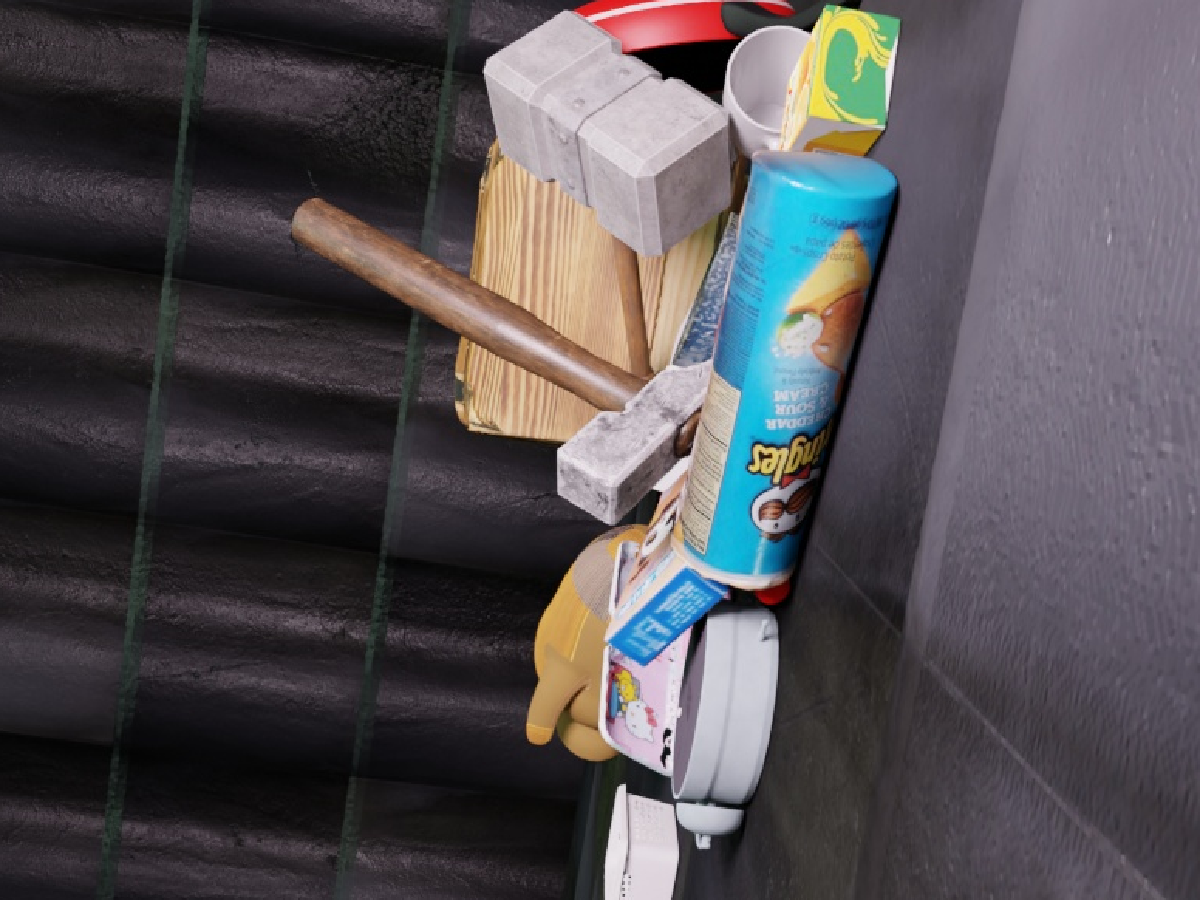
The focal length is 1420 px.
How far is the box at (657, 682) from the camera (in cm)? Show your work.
Endpoints: (638, 549), (616, 752)
True size ~ 15.0 cm
Size in the image = sqrt((638 - 616)**2 + (752 - 549)**2) = 204 px
Distance = focal length * true size / size in the image = 1420 * 15.0 / 204 = 104.4 cm
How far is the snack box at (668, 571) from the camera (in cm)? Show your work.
Endpoints: (691, 479), (606, 642)
True size ~ 11.3 cm
Size in the image = sqrt((691 - 606)**2 + (642 - 479)**2) = 184 px
Distance = focal length * true size / size in the image = 1420 * 11.3 / 184 = 87.2 cm
